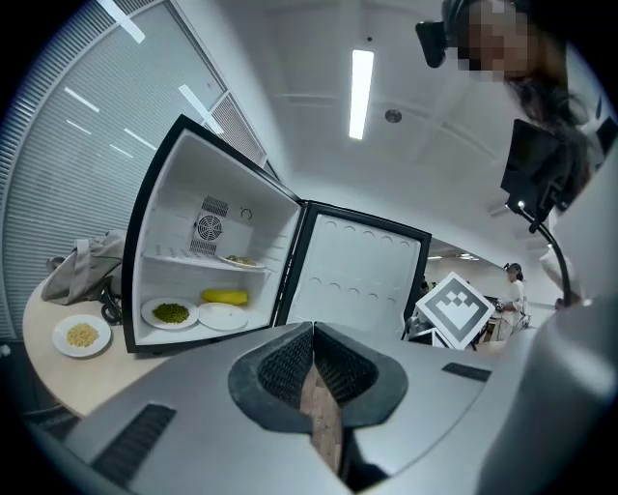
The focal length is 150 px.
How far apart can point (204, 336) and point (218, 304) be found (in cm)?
16.4

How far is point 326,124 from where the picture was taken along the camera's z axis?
218.3cm

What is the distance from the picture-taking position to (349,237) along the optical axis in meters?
0.43

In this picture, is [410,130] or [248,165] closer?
[248,165]

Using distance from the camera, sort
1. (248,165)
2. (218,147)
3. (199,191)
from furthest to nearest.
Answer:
(199,191) → (248,165) → (218,147)

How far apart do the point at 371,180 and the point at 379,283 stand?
281.7 centimetres

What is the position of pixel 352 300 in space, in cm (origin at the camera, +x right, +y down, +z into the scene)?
(12.7, 15.5, 41.3)

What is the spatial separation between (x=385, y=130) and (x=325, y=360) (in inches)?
122.04

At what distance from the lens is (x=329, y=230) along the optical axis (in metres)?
0.44

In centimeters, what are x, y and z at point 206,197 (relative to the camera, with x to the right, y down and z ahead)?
(-33.6, -16.4, 39.9)

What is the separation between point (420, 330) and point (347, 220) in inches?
14.42

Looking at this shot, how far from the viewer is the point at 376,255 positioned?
1.364ft

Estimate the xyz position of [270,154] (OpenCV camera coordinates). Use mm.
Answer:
(-648, -1550, 2113)

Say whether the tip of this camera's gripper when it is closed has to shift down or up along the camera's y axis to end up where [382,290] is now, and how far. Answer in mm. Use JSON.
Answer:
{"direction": "down", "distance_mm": 73}

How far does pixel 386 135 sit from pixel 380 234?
9.226 feet

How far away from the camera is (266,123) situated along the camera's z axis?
174.7 cm

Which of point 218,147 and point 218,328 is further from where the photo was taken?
point 218,328

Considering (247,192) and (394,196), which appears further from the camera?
(394,196)

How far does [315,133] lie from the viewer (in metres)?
2.47

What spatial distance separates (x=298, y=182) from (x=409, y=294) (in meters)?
3.03

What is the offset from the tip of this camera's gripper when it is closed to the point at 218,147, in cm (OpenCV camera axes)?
(-19.1, -25.5, 11.9)

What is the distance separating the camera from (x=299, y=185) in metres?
2.93

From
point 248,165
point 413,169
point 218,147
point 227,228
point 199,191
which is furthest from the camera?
point 413,169

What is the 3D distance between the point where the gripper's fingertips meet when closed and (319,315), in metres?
0.35

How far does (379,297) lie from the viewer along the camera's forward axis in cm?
40.0

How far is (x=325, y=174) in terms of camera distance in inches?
110.53

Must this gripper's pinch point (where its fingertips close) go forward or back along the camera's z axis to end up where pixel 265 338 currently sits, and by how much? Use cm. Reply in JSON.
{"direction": "back", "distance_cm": 3.4}
